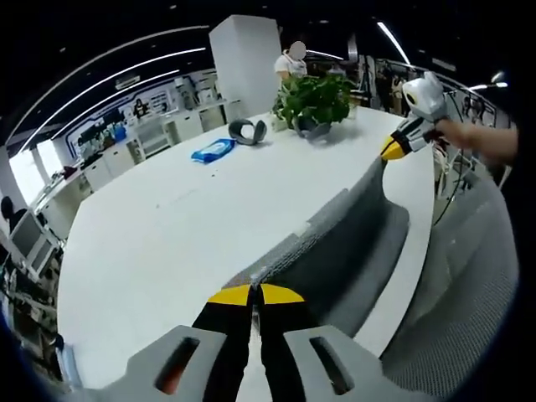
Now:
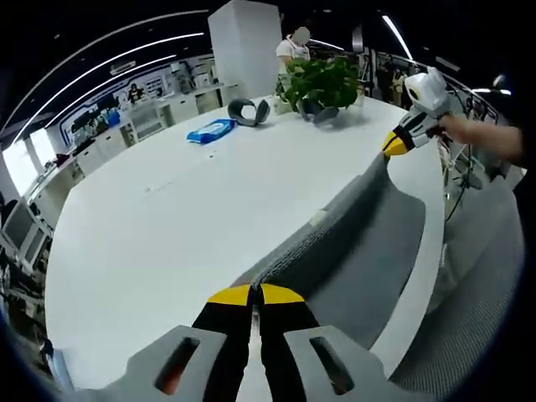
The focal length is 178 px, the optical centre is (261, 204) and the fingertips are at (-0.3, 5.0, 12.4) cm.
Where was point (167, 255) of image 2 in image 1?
[174, 261]
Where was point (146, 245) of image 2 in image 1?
[156, 253]
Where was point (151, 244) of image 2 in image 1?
[159, 252]
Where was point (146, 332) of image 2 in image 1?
[150, 331]
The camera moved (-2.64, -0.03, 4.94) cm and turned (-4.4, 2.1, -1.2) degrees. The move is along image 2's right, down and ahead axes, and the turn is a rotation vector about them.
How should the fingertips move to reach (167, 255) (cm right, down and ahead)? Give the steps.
Same point in image 1: (174, 261)
Lens distortion: too large to triangulate
Depth by eye ≈ 25.2 cm
Right of the camera ≈ -15.4 cm
Down from the camera ≈ 8.3 cm
Offset = (right, down, depth) − fingertips = (-15.4, 8.3, 25.2) − (-0.3, 5.0, 12.4) = (-15.1, 3.3, 12.8) cm
Between the fingers? no
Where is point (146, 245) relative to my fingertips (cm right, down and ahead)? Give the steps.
Same point in image 1: (156, 253)
Lens distortion: too large to triangulate
Depth by eye ≈ 26.7 cm
Right of the camera ≈ -20.7 cm
Down from the camera ≈ 7.6 cm
Offset = (right, down, depth) − fingertips = (-20.7, 7.6, 26.7) − (-0.3, 5.0, 12.4) = (-20.4, 2.6, 14.3) cm
Between the fingers? no
